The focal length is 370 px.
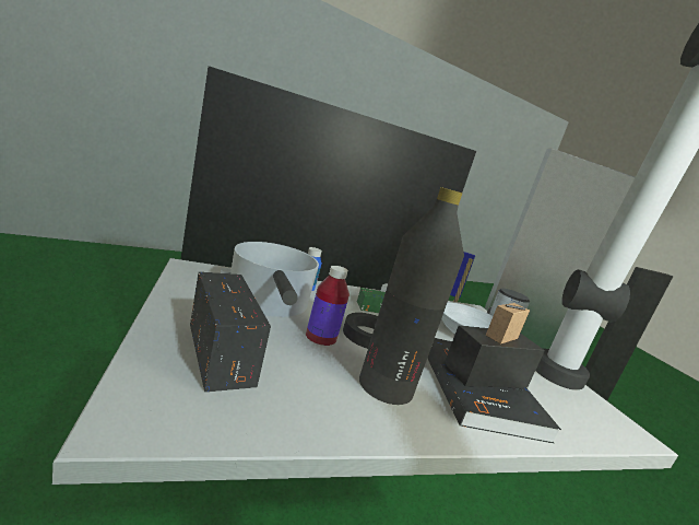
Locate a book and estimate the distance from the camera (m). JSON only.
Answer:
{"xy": [492, 404], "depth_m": 0.556}

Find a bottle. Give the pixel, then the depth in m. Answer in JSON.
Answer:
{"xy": [329, 307], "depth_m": 0.625}

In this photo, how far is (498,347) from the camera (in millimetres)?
578

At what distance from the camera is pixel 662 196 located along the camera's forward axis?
0.621 m

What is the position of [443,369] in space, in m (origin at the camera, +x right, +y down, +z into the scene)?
(0.159, 0.180, 0.622)

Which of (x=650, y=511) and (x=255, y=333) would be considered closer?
(x=255, y=333)

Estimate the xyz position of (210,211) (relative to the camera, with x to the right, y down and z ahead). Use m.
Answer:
(-0.424, -0.155, 1.122)

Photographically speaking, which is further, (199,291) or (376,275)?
(376,275)

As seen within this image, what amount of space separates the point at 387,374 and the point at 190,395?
0.847ft

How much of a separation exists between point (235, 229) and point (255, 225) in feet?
0.200

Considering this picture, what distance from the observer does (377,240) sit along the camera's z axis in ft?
4.254

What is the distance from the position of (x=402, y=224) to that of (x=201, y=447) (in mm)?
1034

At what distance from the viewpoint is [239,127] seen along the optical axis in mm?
1066

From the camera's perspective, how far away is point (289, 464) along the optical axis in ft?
1.313

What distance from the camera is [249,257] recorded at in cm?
79.8

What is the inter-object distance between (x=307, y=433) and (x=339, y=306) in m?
0.232

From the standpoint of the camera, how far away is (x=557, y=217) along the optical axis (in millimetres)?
1865

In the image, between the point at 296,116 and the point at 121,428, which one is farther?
the point at 296,116

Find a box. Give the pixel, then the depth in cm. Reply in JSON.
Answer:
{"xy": [227, 333], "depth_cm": 44.3}

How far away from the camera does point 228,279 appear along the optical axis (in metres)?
0.570
